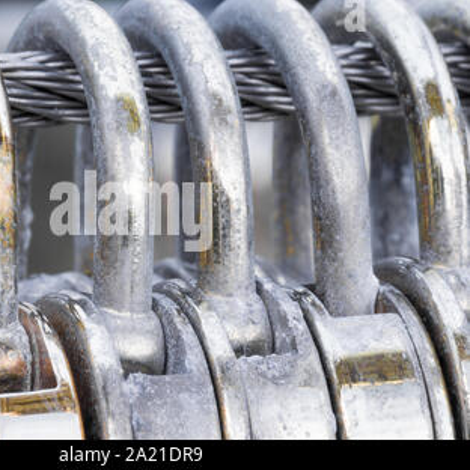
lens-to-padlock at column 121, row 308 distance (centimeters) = 14.1
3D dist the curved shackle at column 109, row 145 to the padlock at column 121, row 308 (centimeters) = 1.7
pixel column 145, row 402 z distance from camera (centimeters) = 13.3
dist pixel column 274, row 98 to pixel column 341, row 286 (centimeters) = 2.4
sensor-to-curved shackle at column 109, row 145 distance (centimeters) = 13.9
